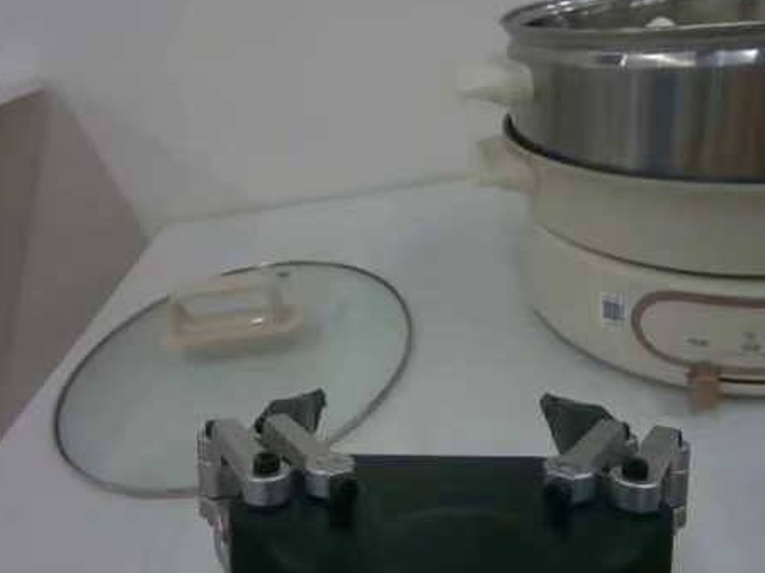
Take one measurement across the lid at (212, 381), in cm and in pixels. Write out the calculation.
Actual span ≈ 27.9 cm
Endpoints: (55, 438), (407, 311)
Span in pixels = sqrt((407 - 55)^2 + (438 - 311)^2) = 374 px
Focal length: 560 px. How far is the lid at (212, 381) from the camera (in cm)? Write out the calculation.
Depth = focal length * actual span / span in pixels = 560 * 27.9 / 374 = 41.8 cm
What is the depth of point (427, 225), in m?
0.62
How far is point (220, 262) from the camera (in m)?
0.62
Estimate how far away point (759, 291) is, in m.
0.30
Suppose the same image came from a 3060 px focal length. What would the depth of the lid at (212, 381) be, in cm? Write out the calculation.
Depth = focal length * actual span / span in pixels = 3060 * 27.9 / 374 = 228.3 cm
